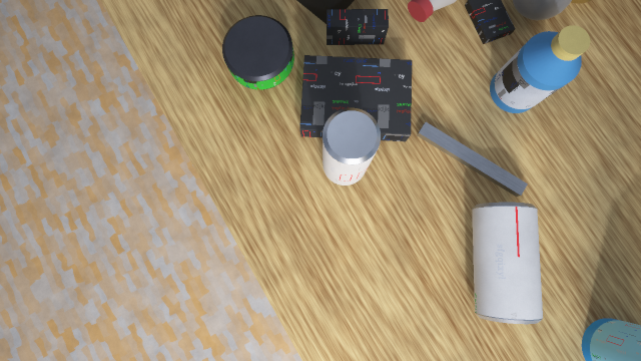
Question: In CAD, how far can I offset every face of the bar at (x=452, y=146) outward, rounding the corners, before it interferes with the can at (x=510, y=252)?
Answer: 1.6 centimetres.

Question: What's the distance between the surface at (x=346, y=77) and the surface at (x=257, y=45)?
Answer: 11.2 centimetres.

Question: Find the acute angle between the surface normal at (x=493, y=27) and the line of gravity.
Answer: 0°.

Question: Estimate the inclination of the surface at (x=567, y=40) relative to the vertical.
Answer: 90°.

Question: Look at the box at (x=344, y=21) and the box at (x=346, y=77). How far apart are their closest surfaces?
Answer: 3.0 centimetres.

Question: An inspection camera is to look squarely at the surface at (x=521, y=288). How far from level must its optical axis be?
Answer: 89°.

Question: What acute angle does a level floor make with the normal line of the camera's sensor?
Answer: 81°.

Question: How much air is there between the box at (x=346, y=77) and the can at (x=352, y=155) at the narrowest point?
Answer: 0.6 centimetres.

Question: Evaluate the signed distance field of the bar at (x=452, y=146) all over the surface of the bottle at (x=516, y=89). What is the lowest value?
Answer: 7.0 centimetres.

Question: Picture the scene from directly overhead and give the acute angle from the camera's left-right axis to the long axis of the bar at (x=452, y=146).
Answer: 33°.

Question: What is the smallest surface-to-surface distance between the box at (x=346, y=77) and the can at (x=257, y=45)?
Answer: 1.5 centimetres.

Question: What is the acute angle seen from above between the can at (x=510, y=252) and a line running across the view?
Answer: 88°.

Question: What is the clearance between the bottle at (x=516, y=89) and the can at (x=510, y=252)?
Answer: 11.9 centimetres.

